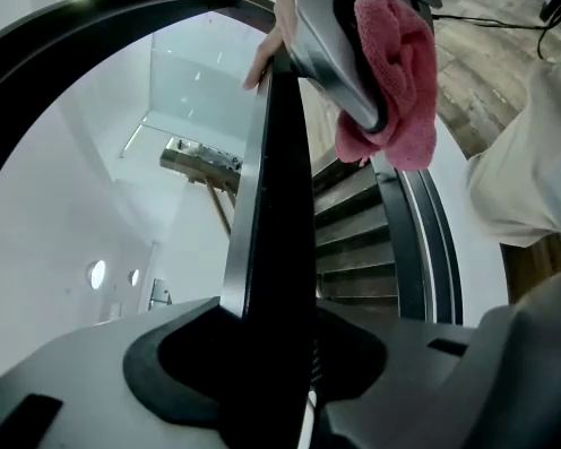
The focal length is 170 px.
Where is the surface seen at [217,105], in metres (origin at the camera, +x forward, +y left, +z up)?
(2.611, 1.109, 2.211)

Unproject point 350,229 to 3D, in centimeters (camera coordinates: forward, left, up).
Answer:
(136.4, -56.3, -3.9)

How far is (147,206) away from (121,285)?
159.96 inches

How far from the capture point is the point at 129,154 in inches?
84.90

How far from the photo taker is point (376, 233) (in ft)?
4.262

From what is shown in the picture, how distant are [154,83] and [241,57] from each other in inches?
66.15

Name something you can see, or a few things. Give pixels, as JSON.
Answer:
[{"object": "bar", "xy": [270, 221]}]

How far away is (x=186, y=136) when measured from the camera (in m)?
2.783

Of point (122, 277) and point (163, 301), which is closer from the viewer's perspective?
point (122, 277)

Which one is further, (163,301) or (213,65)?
(163,301)

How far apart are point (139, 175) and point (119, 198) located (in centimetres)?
68.1

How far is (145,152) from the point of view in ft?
7.695

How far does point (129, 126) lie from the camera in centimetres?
208.9

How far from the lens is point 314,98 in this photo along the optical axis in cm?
171.8

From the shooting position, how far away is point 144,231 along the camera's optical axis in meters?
4.482

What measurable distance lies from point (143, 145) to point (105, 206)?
4.412 ft

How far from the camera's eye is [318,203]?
5.099ft

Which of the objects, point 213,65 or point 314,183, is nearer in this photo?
point 314,183
